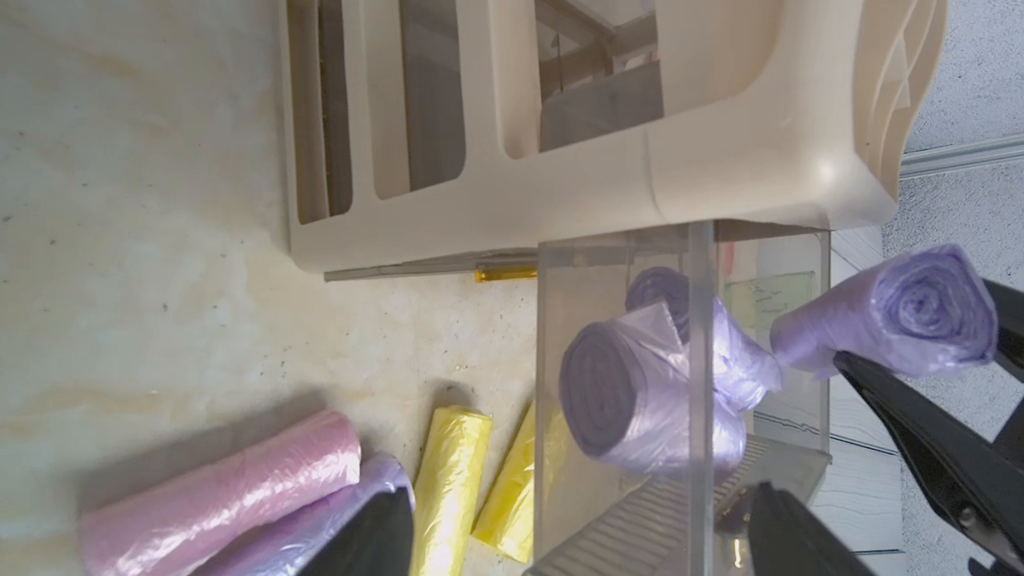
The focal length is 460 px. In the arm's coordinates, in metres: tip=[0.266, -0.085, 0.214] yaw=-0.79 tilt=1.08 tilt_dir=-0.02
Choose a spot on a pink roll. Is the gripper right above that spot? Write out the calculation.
Pink roll: pixel (151, 536)
Going straight down, the gripper lands at: (225, 412)
Error right in the picture ≈ -0.027 m
Error up in the picture ≈ -0.037 m
Picture right, in the arm's axes = (cos(yaw), sin(yaw)) = (cos(-0.79), sin(-0.79)) = (0.704, -0.710)
Picture up, in the arm's axes = (-sin(yaw), cos(yaw)) = (0.710, 0.704)
Move = error right × picture right + error up × picture up = -0.027 × (0.704, -0.710) + (-0.037) × (0.710, 0.704) = (-0.045, -0.007) m
Goal = tip + move = (0.266, -0.085) + (-0.045, -0.007) = (0.221, -0.092) m
Distance to move = √((-0.045)² + (-0.007)²) = 0.046 m
Lined up (within 0.02 m)? 0.046 ≥ 0.02, so no
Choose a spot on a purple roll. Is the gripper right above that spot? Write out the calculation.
Purple roll: pixel (914, 315)
Going straight down, the gripper lands at: (225, 412)
Error right in the picture ≈ 0.086 m
Error up in the picture ≈ 0.037 m
Picture right, in the arm's axes = (cos(yaw), sin(yaw)) = (cos(-0.79), sin(-0.79)) = (0.704, -0.710)
Picture up, in the arm's axes = (-sin(yaw), cos(yaw)) = (0.710, 0.704)
Move = error right × picture right + error up × picture up = 0.086 × (0.704, -0.710) + 0.037 × (0.710, 0.704) = (0.087, -0.035) m
Goal = tip + move = (0.266, -0.085) + (0.087, -0.035) = (0.353, -0.120) m
Distance to move = √(0.087² + (-0.035)²) = 0.094 m
Lined up (within 0.02 m)? 0.094 ≥ 0.02, so no
